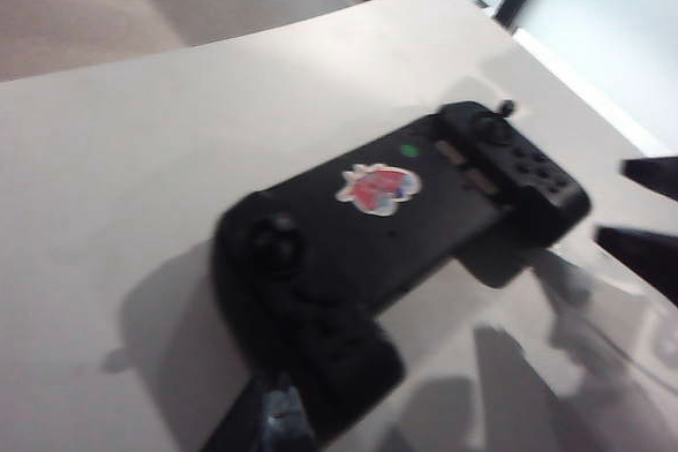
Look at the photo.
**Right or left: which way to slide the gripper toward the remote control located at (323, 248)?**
right

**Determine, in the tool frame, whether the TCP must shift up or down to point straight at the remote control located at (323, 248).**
down

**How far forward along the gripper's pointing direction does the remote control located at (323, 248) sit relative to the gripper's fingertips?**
about 0.135 m

